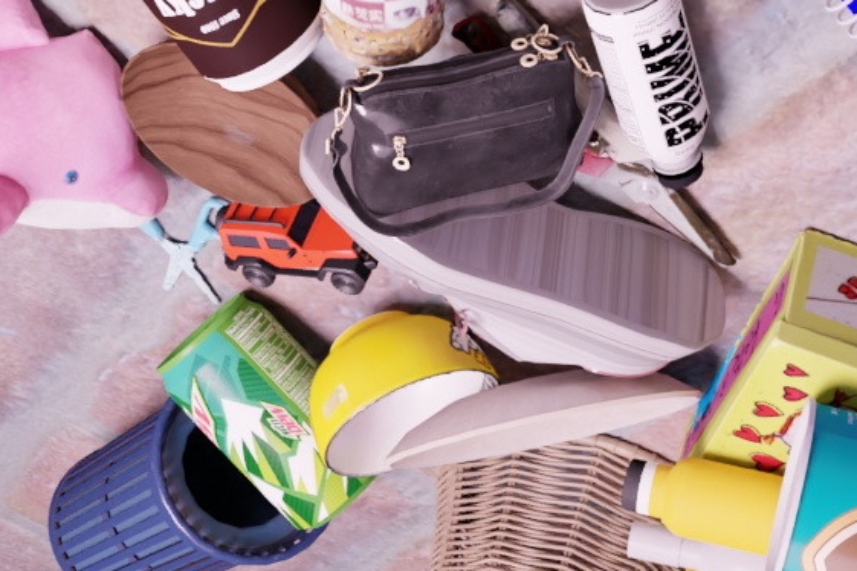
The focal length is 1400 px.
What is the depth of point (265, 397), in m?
0.870
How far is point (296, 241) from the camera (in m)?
0.771
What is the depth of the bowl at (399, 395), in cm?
85.8
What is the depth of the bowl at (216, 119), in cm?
74.2
